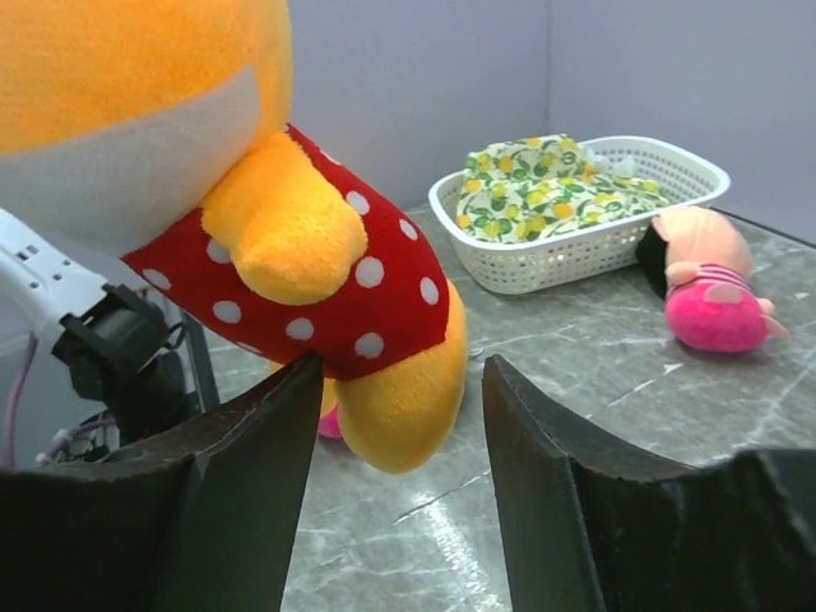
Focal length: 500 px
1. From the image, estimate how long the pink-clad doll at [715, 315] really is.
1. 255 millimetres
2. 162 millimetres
2
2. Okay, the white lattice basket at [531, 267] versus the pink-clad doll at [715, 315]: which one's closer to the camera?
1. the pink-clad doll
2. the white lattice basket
1
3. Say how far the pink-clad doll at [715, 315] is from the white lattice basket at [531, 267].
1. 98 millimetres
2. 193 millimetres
2
